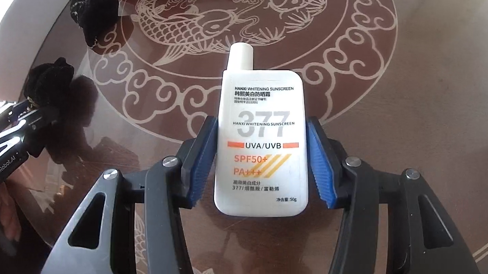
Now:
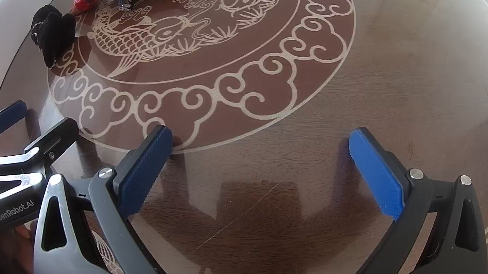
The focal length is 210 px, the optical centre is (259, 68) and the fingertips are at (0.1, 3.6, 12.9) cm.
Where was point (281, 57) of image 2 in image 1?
[323, 68]
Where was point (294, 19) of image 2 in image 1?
[339, 28]
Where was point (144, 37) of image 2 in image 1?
[191, 28]
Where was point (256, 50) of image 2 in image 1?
[300, 57]
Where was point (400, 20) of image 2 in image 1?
[438, 41]
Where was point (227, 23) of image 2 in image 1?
[275, 25]
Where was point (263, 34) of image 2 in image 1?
[309, 41]
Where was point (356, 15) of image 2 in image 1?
[398, 31]
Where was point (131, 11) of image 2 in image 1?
out of view
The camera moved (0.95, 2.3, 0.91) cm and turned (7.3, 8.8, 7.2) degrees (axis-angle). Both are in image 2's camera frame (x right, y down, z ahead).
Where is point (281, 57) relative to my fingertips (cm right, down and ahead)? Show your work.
Match in image 1: (323, 68)
Lens distortion: small
Without the rotation = (323, 68) rotated by (-7.3, -8.8, -7.2) degrees = (291, 89)
Shift in y = 89 - 57 = 32 px
Pixels from centre = 89 - 68 = 21 px
Depth = (focal length * move down - pixels from centre * move ahead) / shift = (210 * 2.3 - 21 * 0.91) / 32 = (483 - 19.11) / 32 = 463.89 / 32 = 14.5 cm
Right of the camera = (x - centre x) * depth / focal length = (281 - 259) * 14.5 / 210 = 1.5 cm
Down from the camera = (y - centre y) * depth / focal length = (57 - 68) * 14.5 / 210 = -0.8 cm
Offset = (right, down, depth) - fingertips = (1.5, -0.8, 14.5) - (0.1, 3.6, 12.9) = (1.4, -4.4, 1.6) cm
Between the fingers? no
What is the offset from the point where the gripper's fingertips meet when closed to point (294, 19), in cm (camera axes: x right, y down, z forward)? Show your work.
Match in image 1: (339, 28)
Lens distortion: small
Without the rotation = (339, 28) rotated by (-7.3, -8.8, -7.2) degrees = (299, 49)
Shift in y = 49 - 19 = 30 px
Pixels from centre = 49 - 68 = -19 px
Depth = (focal length * move down - pixels from centre * move ahead) / shift = (210 * 2.3 - (-19) * 0.91) / 30 = (483 - (-17.29)) / 30 = 500.29 / 30 = 16.7 cm
Right of the camera ~ 2.9 cm
Down from the camera ~ -4.0 cm
Offset = (right, down, depth) - fingertips = (2.9, -4.0, 16.7) - (0.1, 3.6, 12.9) = (2.8, -7.6, 3.8) cm
Between the fingers? no
